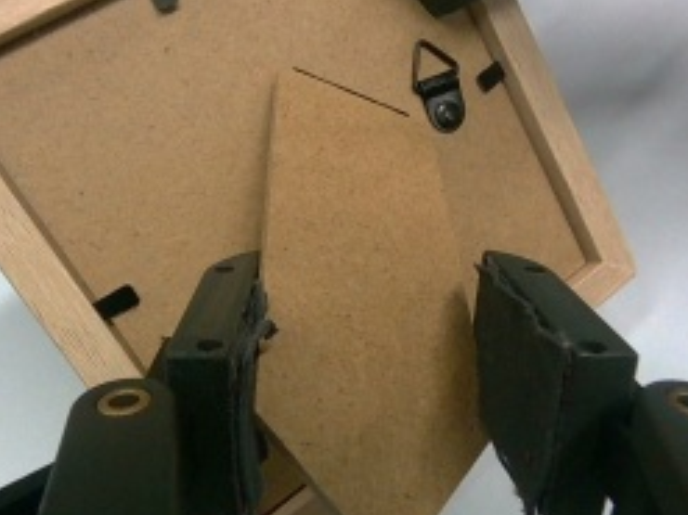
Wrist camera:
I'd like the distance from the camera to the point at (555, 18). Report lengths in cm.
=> 25.1 cm.
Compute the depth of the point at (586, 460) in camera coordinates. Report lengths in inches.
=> 2.6 in.
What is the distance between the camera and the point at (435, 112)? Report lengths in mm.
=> 141 mm.
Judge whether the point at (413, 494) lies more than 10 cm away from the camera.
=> No.
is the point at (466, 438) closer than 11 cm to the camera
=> Yes.
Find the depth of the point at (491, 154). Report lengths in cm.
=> 14.8 cm.
